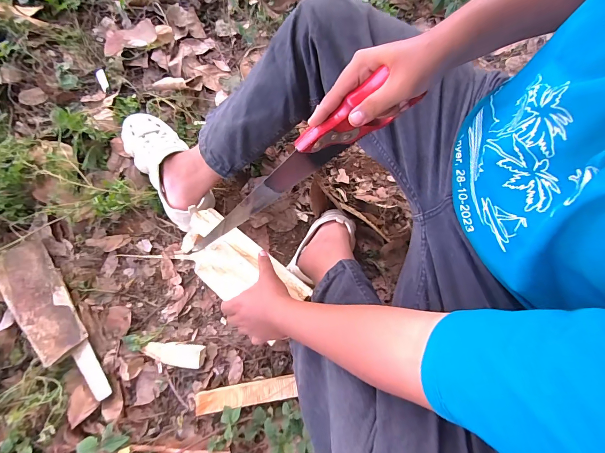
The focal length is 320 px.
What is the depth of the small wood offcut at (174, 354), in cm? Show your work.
Opposite edges: (143, 352), (204, 358)
True size: about 12.0 cm
Size in pixels = sqrt((204 - 143)^2 + (358 - 352)^2) = 61 px
Depth = focal length * true size / size in pixels = 320 * 12.0 / 61 = 63.0 cm
